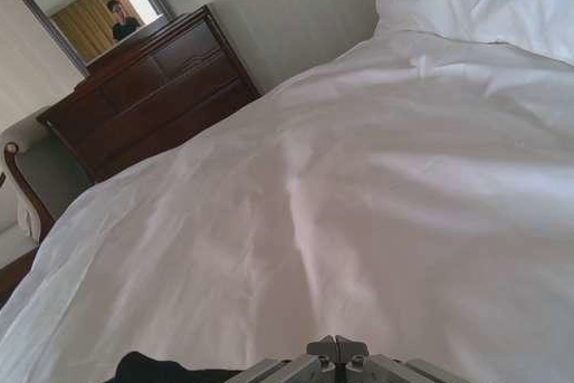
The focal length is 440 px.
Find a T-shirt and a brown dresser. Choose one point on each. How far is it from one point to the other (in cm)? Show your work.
T-shirt: at (121, 30), depth ≈ 268.7 cm
Brown dresser: at (170, 84), depth ≈ 246.6 cm
Gap in the image plane ≈ 56.7 cm
Depth gap = 268.7 - 246.6 = 22.1 cm
Distance = √(gap in the image plane² + depth gap²) = √(56.7² + 22.1²) = 60.9 cm
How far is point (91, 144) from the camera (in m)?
2.558
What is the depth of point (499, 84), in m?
0.550
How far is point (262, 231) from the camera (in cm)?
55.0
